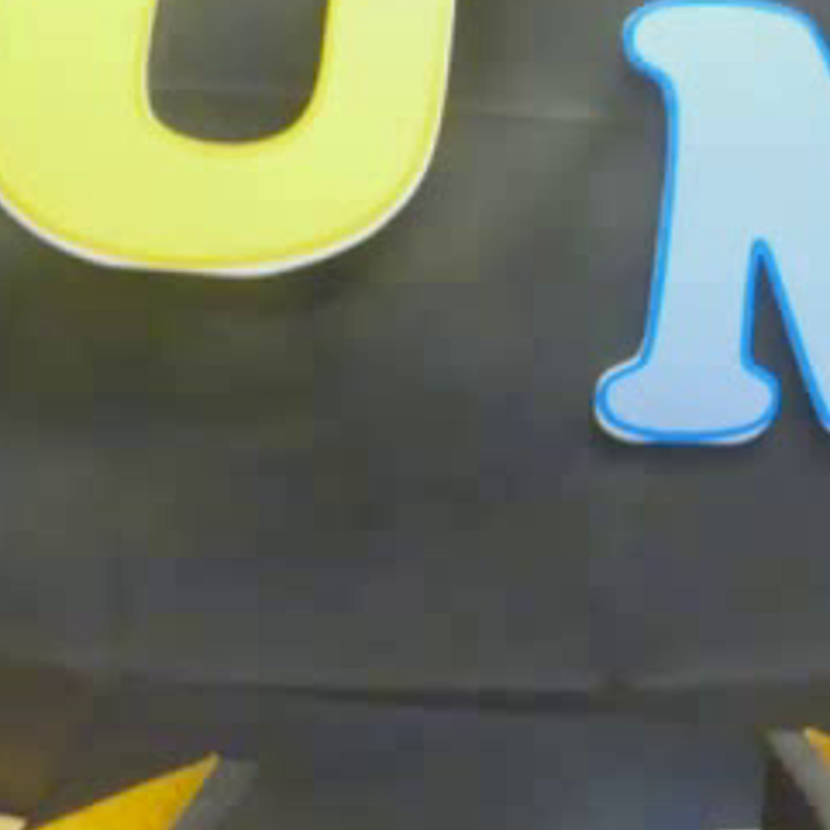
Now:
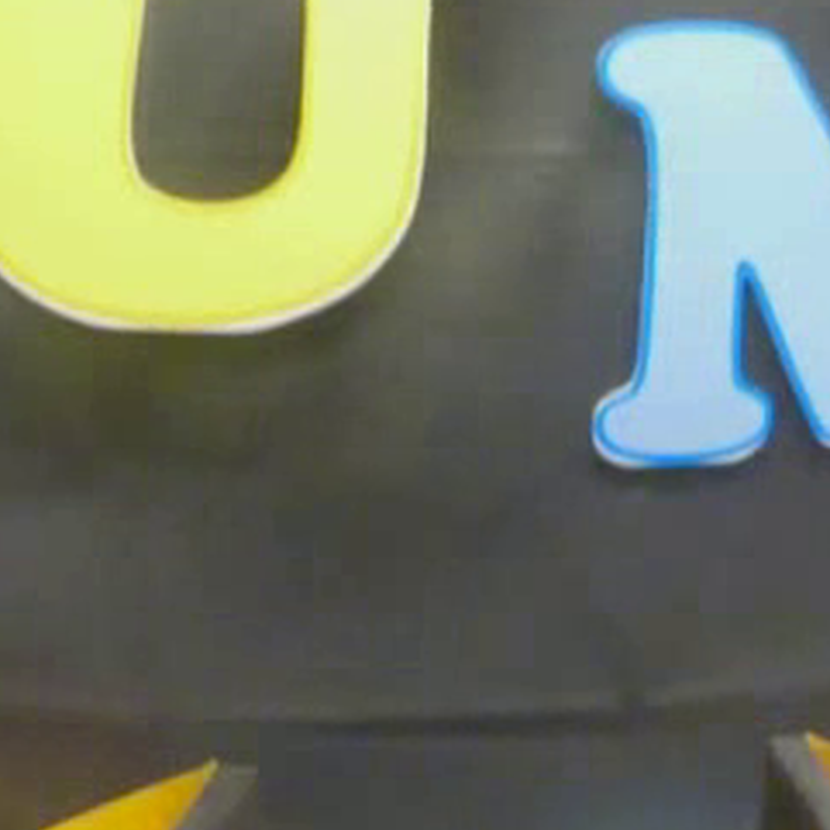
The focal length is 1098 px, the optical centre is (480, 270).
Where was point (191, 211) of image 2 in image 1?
[202, 152]
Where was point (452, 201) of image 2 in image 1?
[468, 160]
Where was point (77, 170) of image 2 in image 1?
[90, 105]
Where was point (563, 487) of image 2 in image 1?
[561, 459]
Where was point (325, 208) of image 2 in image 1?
[339, 156]
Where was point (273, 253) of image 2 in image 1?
[283, 198]
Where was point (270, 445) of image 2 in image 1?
[265, 400]
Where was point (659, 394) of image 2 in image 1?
[665, 369]
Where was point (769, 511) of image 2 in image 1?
[770, 496]
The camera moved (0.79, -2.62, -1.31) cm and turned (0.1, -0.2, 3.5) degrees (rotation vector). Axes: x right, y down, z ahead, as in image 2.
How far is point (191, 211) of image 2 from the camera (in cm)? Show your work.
In image 1: (202, 152)
Lens distortion: too large to triangulate
Estimated depth ≈ 66.5 cm
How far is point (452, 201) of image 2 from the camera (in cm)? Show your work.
In image 1: (468, 160)
Lens distortion: too large to triangulate
Estimated depth ≈ 68.9 cm
